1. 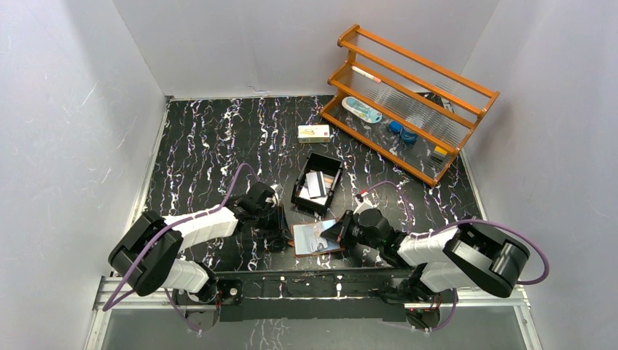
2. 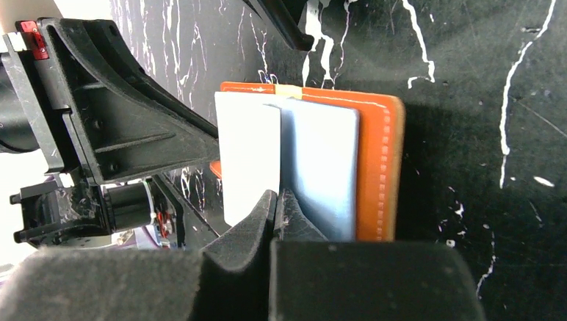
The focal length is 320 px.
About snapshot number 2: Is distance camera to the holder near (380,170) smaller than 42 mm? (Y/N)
N
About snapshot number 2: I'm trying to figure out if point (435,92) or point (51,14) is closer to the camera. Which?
point (435,92)
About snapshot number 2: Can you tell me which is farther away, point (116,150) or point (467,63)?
point (116,150)
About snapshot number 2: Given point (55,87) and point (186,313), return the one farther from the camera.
point (55,87)
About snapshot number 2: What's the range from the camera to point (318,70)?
148 mm
